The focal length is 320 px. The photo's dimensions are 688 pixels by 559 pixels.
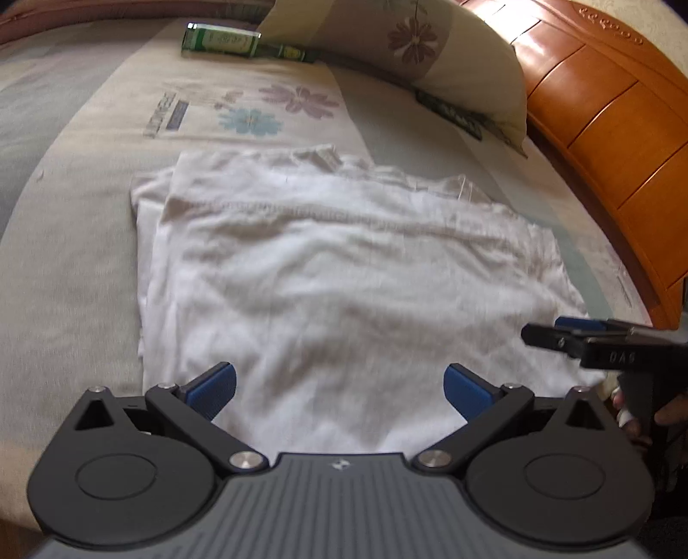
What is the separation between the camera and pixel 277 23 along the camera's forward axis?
429 millimetres

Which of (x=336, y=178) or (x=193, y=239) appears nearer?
(x=193, y=239)

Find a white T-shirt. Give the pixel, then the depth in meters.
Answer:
[336, 267], 0.216 meters

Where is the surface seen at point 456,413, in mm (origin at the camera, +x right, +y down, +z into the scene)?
(80, 84, 200)

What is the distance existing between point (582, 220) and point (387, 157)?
561 mm

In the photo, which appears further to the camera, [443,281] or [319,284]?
[443,281]

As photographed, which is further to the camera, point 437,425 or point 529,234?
point 529,234

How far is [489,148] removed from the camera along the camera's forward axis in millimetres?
562

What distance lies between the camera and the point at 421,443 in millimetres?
179

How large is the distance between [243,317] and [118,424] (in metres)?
0.115

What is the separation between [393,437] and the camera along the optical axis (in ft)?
0.583

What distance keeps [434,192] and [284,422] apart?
0.937 ft

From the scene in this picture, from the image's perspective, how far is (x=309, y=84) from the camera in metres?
0.417

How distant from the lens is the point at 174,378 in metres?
0.142

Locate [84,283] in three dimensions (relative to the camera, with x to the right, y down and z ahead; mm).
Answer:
(-160, -4, 153)

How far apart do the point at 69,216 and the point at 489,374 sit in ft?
1.124

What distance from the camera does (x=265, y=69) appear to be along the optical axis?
0.406 meters

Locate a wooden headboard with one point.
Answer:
(602, 128)

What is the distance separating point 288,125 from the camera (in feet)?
1.078
